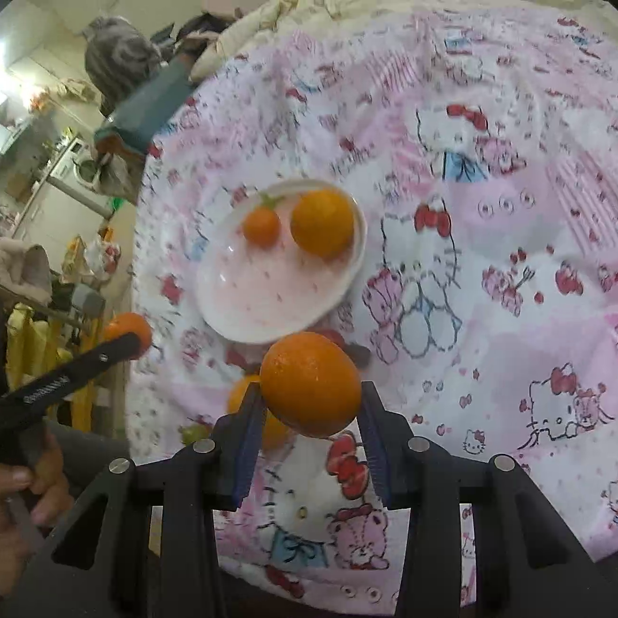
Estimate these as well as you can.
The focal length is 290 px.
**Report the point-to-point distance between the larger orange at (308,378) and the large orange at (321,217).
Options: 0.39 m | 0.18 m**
0.18 m

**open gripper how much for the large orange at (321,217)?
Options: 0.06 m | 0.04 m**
0.06 m

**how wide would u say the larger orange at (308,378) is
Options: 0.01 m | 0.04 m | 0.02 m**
0.04 m

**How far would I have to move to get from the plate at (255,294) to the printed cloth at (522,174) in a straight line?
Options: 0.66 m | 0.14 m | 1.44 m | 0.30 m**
0.30 m

